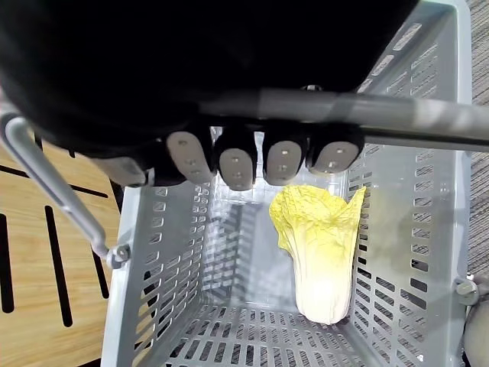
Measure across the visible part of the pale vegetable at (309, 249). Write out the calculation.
Real size: about 16.5 cm
Edge pixels: (301, 313), (318, 188)
Size in pixels = sqrt((318 - 301)^2 + (313 - 188)^2) = 126 px
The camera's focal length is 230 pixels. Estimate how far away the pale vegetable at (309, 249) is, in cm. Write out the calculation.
Distance = focal length * real size / size in pixels = 230 * 16.5 / 126 = 30.1 cm
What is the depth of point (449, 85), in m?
0.16
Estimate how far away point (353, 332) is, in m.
0.28
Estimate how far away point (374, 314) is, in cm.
24.8
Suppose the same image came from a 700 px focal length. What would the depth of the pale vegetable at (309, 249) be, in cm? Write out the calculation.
Distance = focal length * real size / size in pixels = 700 * 16.5 / 126 = 91.7 cm
